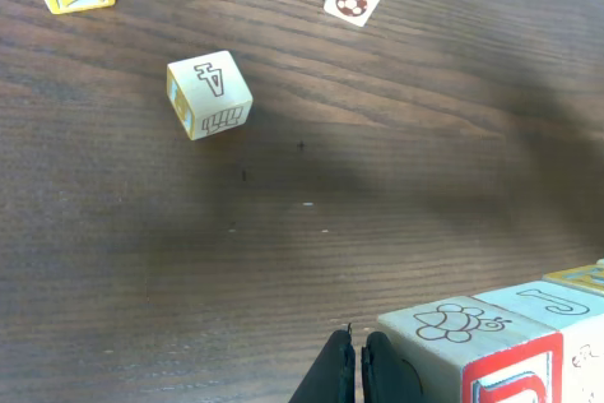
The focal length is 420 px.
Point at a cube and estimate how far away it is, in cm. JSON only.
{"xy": [207, 87], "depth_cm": 19.4}
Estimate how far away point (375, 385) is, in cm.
7.0
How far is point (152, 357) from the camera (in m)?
0.181
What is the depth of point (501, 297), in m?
0.107
